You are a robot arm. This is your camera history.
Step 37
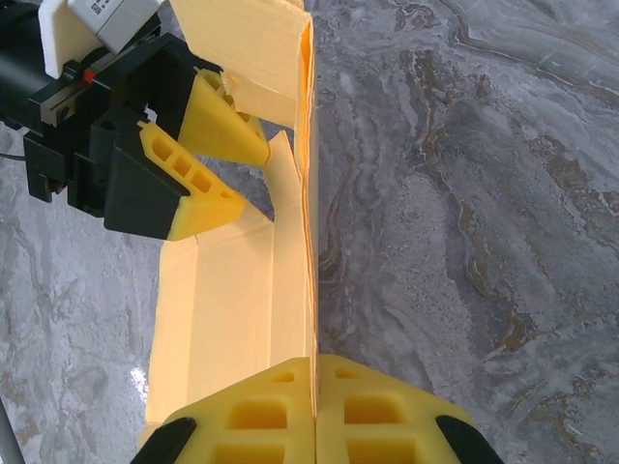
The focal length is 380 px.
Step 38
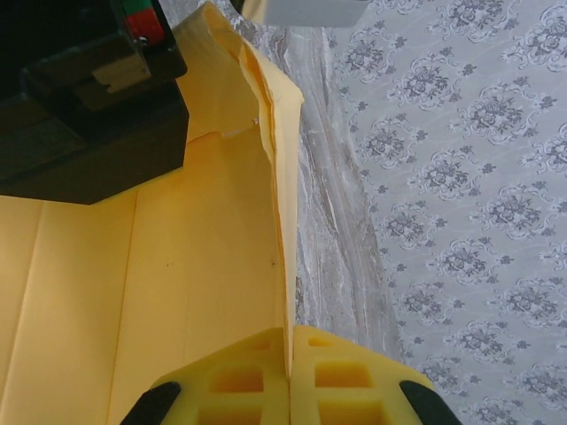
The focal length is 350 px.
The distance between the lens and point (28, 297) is 0.12 meters.
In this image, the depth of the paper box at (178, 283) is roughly 0.13 meters.
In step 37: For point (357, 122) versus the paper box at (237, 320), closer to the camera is the paper box at (237, 320).
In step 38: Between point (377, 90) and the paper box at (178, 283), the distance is 0.40 meters.
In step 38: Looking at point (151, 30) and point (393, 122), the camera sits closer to point (151, 30).
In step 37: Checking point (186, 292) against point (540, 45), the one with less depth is point (186, 292).
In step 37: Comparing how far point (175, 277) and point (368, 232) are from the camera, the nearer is point (175, 277).
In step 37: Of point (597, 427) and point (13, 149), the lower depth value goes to point (597, 427).
